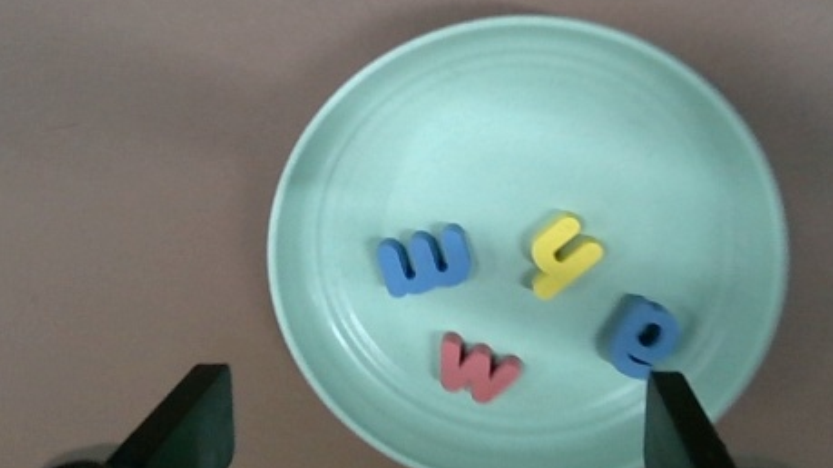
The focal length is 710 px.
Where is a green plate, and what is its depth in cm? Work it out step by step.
Location: (516, 98)
Endpoints: (317, 395), (736, 110)
Apparent size = √((736 − 317)² + (395 − 110)²) = 507 px
Real size ≈ 19.8 cm
Distance = focal length × real size ÷ apparent size = 710 × 19.8 ÷ 507 = 27.7 cm
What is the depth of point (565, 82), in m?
0.27
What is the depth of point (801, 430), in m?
0.31
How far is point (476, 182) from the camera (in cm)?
28.8
